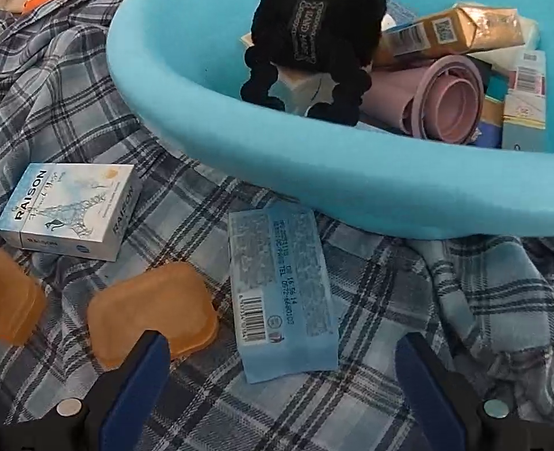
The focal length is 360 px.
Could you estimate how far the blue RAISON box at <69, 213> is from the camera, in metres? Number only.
0.177

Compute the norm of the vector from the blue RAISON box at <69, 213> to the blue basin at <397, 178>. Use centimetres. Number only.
18.0

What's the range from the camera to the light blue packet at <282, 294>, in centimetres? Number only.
14.7

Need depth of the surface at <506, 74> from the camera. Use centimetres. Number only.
19.0

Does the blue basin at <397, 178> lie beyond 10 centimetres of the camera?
no

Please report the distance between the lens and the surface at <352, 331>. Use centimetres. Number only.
15.7

